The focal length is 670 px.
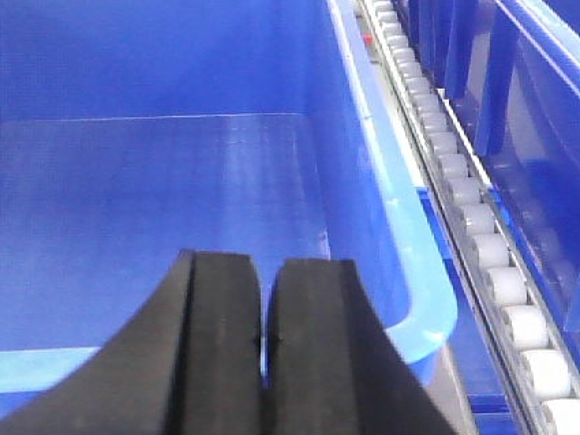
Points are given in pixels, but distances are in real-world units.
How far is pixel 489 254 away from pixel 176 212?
0.227 meters

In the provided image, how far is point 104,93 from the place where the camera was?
1.900 feet

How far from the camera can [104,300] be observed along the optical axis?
0.435 metres

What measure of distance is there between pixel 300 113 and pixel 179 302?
0.509 m

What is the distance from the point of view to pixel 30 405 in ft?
0.246

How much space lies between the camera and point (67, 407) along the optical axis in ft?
0.248

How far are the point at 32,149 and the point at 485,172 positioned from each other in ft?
1.243

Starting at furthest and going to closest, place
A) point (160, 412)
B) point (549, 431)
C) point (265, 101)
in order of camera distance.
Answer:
point (265, 101) > point (549, 431) > point (160, 412)

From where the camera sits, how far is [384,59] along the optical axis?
760 millimetres

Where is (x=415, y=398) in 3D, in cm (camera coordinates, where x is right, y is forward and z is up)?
(1.6, 8.9, -2.3)

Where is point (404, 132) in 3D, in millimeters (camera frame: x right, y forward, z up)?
(112, 660, 83)

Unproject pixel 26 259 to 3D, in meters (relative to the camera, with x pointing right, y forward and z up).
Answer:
(-0.182, 0.463, -0.029)

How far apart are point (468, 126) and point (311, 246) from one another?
0.211 m

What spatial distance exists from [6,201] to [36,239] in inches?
2.19

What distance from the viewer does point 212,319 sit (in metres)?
0.104

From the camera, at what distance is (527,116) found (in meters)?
0.459

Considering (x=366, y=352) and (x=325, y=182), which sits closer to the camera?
(x=366, y=352)

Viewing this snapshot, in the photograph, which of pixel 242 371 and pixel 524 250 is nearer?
pixel 242 371

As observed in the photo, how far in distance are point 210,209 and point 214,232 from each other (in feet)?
0.086

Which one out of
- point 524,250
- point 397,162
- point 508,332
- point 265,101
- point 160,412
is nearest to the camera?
point 160,412

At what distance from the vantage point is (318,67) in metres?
0.500

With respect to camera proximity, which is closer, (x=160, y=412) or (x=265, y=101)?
(x=160, y=412)

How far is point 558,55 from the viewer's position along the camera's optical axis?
37.5 centimetres
